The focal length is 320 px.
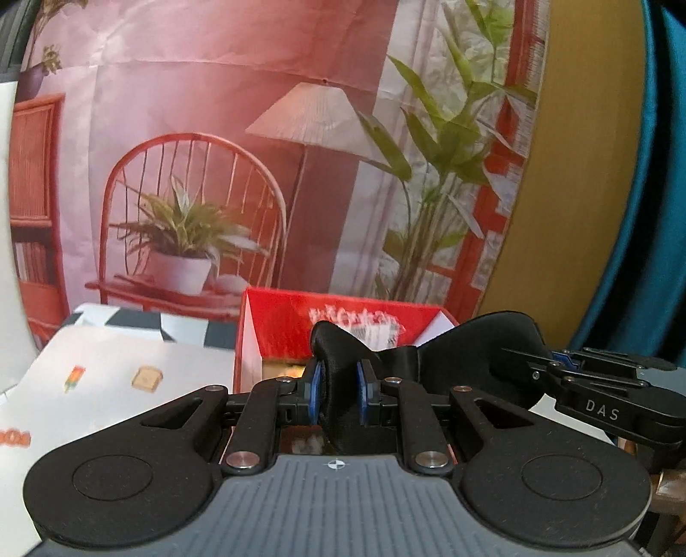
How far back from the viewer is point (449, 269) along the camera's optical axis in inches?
27.15

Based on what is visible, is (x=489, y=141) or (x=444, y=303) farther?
(x=444, y=303)

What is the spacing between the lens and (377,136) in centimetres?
54.5

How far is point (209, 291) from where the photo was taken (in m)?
0.630

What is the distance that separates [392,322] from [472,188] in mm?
368

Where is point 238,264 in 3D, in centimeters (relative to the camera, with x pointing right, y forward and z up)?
(-19.6, 61.6, 4.5)

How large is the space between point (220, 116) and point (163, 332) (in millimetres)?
384

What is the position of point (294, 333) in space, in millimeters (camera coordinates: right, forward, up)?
(-57, 433, -63)

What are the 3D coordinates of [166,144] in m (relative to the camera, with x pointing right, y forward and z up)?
(-0.311, 0.485, 0.262)

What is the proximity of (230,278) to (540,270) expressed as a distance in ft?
2.362

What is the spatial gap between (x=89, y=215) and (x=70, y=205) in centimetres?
5.7

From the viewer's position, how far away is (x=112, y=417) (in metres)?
0.285

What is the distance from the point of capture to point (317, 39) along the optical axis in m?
0.444

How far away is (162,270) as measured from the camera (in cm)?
59.2

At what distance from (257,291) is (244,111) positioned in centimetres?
33.5

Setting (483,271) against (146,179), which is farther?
(483,271)

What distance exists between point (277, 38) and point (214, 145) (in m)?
0.230

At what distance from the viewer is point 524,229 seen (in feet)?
2.146

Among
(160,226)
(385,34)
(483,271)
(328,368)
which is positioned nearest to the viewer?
(328,368)

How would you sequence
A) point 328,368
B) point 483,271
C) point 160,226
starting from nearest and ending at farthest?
point 328,368 → point 160,226 → point 483,271

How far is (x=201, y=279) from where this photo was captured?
616 mm

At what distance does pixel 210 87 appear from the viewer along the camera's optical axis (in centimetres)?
45.5
